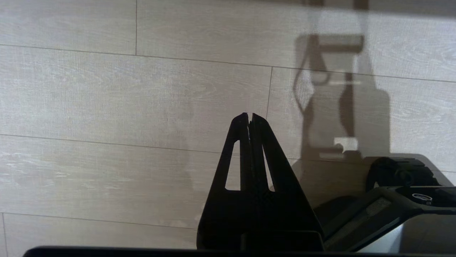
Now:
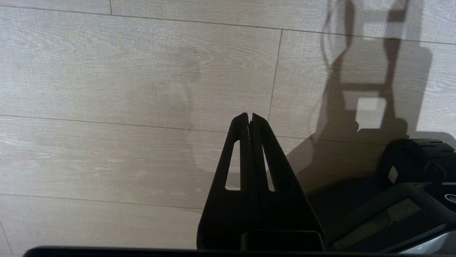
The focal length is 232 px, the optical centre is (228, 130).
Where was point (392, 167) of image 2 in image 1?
[375, 182]
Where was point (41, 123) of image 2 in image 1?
[63, 144]
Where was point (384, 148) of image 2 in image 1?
[368, 168]
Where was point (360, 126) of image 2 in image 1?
[345, 148]
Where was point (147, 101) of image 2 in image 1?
[158, 125]
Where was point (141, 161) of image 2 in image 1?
[149, 180]
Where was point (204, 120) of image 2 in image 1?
[207, 142]
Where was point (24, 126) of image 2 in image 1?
[48, 147]
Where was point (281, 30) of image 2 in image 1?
[271, 67]
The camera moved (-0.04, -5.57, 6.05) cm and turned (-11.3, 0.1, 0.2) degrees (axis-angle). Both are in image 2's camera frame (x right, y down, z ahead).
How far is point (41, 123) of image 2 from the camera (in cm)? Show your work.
In image 1: (63, 144)
Lens distortion: small
With the camera's turn undone = (63, 144) rotated by (11.3, -0.1, -0.2) degrees = (61, 99)
Parallax in y = 99 - 123 = -24 px
Pixels from centre = 99 - 130 = -31 px
Depth = (focal length * move down - pixels from centre * move ahead) / parallax = (232 * (-5.57) - (-31) * 6.05) / (-24) = (-1292.24 - (-187.55)) / (-24) = -1104.69 / (-24) = 46.0 cm
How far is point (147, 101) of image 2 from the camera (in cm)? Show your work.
In image 1: (158, 125)
Lens distortion: small
With the camera's turn undone = (158, 125) rotated by (11.3, -0.1, -0.2) degrees = (156, 79)
Parallax in y = 79 - 101 = -22 px
Pixels from centre = 79 - 130 = -51 px
Depth = (focal length * move down - pixels from centre * move ahead) / parallax = (232 * (-5.57) - (-51) * 6.05) / (-22) = (-1292.24 - (-308.55)) / (-22) = -983.69 / (-22) = 44.7 cm
